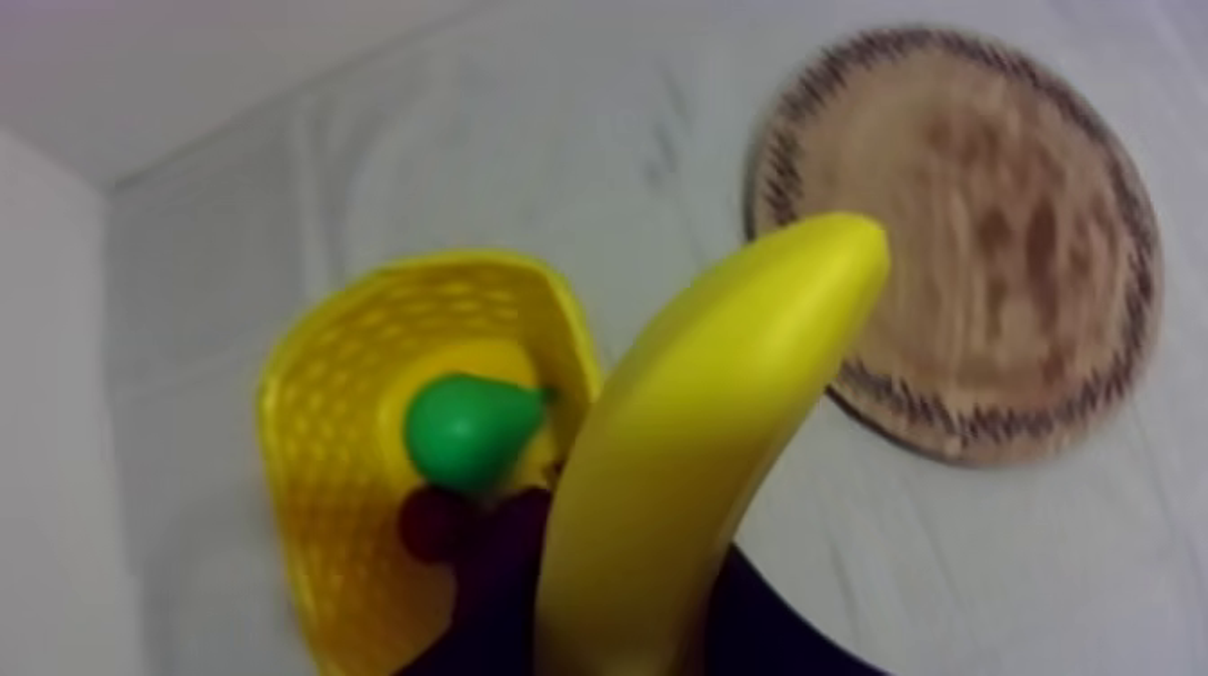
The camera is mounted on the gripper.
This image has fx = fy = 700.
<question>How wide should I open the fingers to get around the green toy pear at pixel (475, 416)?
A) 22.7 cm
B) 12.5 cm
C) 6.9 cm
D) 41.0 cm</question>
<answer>C</answer>
